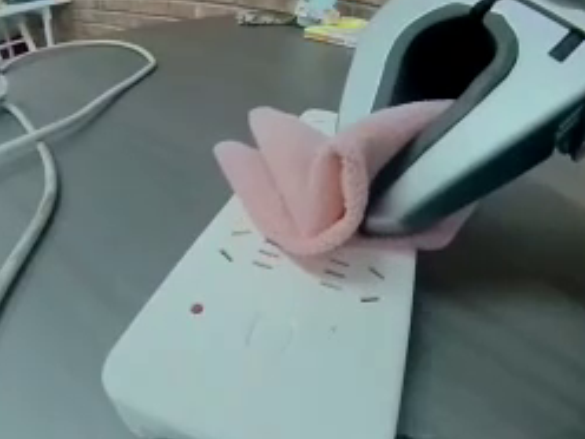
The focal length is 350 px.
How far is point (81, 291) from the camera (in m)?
0.148
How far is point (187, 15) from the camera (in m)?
0.994
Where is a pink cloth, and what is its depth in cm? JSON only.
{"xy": [324, 166], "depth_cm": 10.0}
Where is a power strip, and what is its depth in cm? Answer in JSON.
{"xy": [263, 359], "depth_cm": 10.1}
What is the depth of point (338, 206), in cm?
10.9
